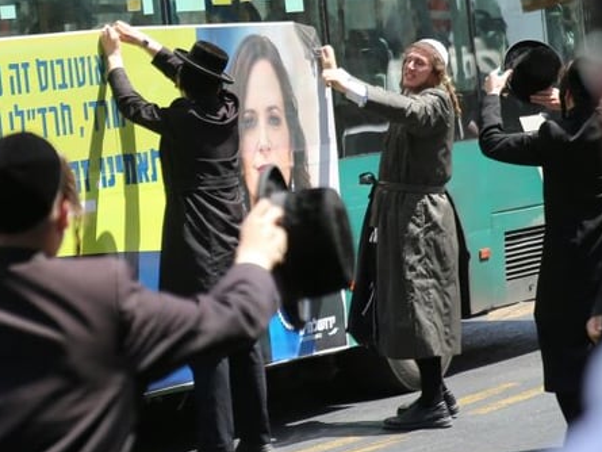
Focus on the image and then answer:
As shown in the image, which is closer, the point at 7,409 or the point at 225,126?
the point at 7,409

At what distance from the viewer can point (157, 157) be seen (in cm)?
927

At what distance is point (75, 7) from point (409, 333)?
2.41 meters

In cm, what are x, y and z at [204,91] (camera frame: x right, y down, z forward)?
(-43, -61, 854)

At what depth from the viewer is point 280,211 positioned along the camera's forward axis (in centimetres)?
353

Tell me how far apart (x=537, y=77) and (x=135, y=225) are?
2491 mm

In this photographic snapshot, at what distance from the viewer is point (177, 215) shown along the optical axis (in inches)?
344

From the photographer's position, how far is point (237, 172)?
8.83m

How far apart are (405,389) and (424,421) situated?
4.96 feet

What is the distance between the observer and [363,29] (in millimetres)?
10801

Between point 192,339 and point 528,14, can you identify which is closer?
point 192,339

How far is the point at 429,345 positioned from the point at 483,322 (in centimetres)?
478

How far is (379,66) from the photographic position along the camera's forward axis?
10.9 metres

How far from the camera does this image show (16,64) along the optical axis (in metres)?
8.44

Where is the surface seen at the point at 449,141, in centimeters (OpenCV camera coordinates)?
(75, -43, 961)

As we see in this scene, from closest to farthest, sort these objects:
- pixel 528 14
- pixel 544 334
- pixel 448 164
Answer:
pixel 544 334, pixel 448 164, pixel 528 14

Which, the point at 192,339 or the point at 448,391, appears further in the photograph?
the point at 448,391

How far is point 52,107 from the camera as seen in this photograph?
863 cm

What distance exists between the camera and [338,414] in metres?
10.8

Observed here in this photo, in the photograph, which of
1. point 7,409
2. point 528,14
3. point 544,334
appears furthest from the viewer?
point 528,14

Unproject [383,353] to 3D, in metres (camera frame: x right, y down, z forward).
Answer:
(0.42, 0.66, 9.87)

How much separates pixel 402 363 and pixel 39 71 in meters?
3.56

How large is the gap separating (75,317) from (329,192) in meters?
0.52
